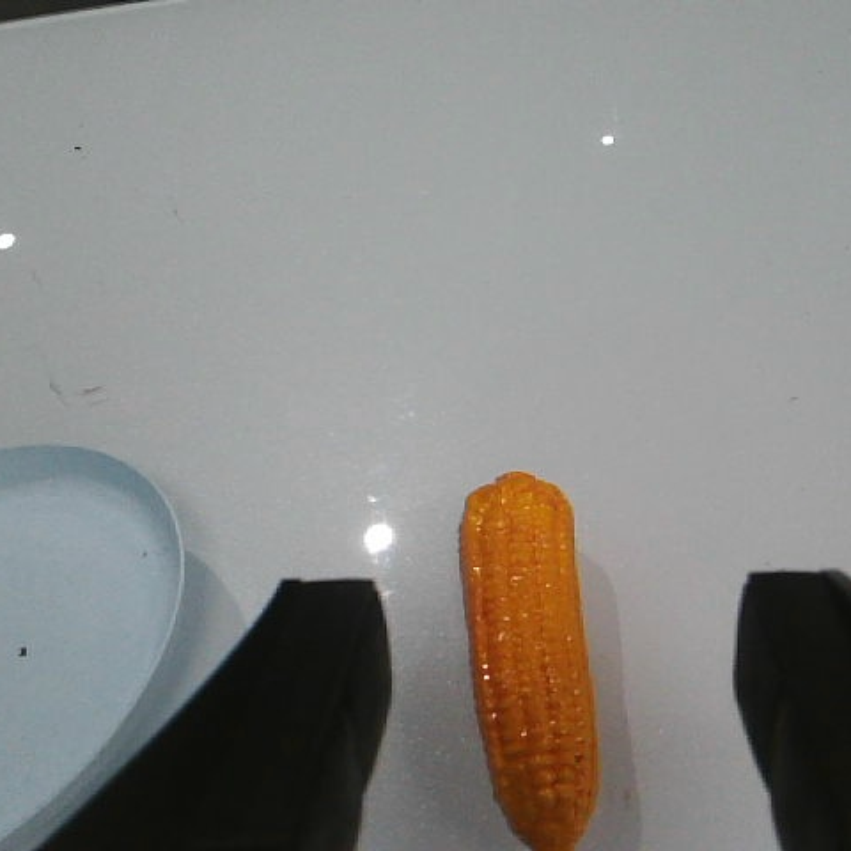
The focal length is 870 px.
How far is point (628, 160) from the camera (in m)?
0.512
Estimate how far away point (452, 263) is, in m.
0.477
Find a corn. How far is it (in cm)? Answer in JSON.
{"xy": [516, 532], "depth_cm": 32.6}
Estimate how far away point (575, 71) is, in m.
0.570
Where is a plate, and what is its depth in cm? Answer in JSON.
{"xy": [78, 536], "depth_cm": 39.6}
